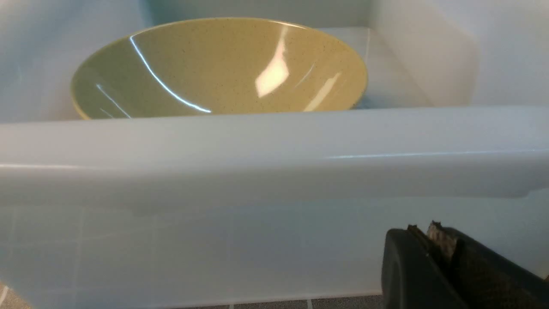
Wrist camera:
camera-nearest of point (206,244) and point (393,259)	point (393,259)
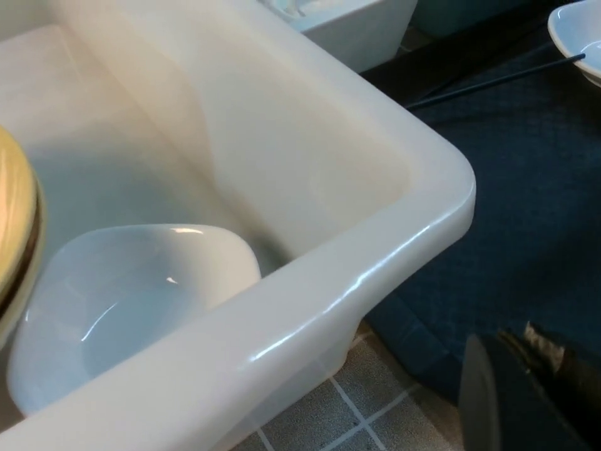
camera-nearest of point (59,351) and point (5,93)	point (59,351)
